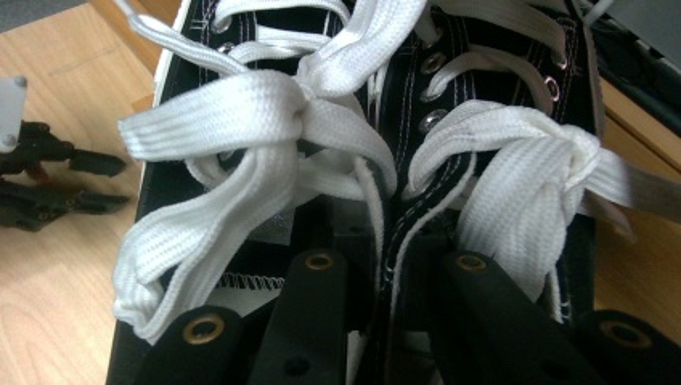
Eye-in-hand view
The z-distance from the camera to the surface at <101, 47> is 402 millimeters.
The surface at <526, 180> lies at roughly 83 millimeters from the camera.
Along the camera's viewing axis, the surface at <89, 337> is 286 millimeters out.
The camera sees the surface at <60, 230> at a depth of 315 millimeters.
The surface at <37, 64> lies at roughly 379 millimeters from the camera.
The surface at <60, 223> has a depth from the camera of 317 millimeters.
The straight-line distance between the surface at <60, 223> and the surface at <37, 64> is 194 millimeters.
